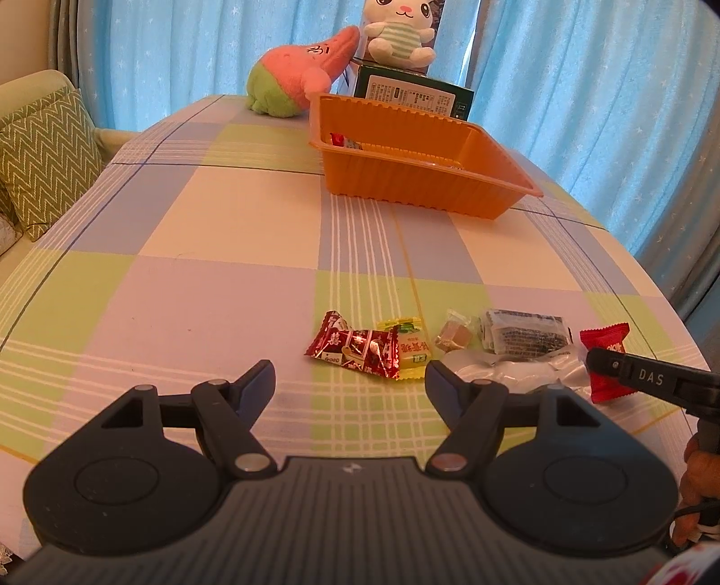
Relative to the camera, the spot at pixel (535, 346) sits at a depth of eight inches.
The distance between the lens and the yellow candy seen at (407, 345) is eight inches.
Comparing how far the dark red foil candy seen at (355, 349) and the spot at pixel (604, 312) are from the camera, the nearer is the dark red foil candy seen at (355, 349).
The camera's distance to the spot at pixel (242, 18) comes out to twenty-six inches.
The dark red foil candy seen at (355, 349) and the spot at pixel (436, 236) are seven inches apart.
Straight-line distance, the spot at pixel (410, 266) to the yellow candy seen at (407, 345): four inches.
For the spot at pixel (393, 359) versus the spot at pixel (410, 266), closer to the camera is the spot at pixel (393, 359).
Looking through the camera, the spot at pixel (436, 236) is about thirteen inches away.
